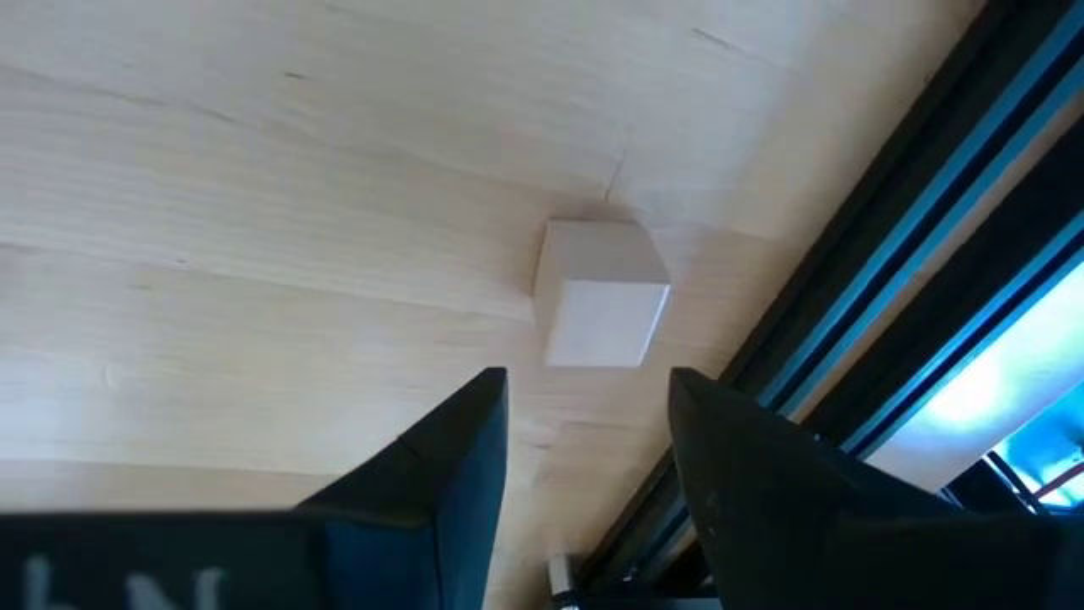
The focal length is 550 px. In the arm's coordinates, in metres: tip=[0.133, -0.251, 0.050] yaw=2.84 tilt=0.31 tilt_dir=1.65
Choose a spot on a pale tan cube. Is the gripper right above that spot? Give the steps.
Pale tan cube: at (602, 295)
Spot straight below the gripper: (564, 292)
Offset right in the picture ≈ 0.010 m
Offset up in the picture ≈ -0.001 m
Picture right, in the arm's axes = (cos(yaw), sin(yaw)) = (cos(2.84), sin(2.84)) = (-0.955, 0.297)
Picture up, in the arm's axes = (-sin(yaw), cos(yaw)) = (-0.297, -0.955)
Move = offset right × picture right + offset up × picture up = 0.010 × (-0.955, 0.297) + (-0.001) × (-0.297, -0.955) = (-0.009, 0.004) m
Target = tip + move = (0.133, -0.251) + (-0.009, 0.004) = (0.124, -0.247) m
Distance to move = √((-0.009)² + 0.004²) = 0.010 m
Lined up (within 0.02 m)? 0.010 < 0.02, so yes
